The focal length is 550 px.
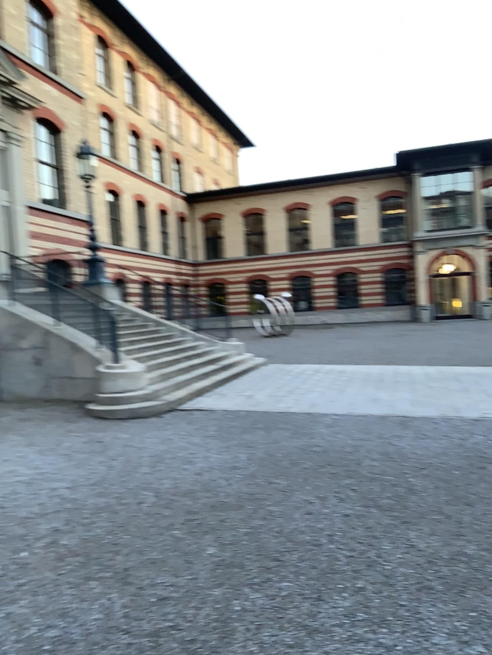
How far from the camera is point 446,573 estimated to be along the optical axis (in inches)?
124

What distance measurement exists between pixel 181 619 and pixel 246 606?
34cm

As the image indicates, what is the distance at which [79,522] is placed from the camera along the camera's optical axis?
13.3 feet

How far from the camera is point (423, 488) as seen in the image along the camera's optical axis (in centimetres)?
454

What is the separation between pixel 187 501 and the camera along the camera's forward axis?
4.42m

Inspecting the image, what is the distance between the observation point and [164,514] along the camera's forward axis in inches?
164

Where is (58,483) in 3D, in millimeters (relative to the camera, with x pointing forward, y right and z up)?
(4938, -1678, -1476)

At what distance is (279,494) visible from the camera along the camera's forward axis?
455 cm

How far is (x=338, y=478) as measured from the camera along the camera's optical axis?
16.0ft

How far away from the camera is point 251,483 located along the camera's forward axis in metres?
4.82

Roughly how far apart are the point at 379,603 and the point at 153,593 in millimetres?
1216

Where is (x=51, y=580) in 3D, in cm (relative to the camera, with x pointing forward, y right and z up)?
(318, -113, -152)

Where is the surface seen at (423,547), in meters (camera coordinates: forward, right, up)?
(3.48, 1.13, -1.45)

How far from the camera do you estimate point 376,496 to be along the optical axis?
4.41m
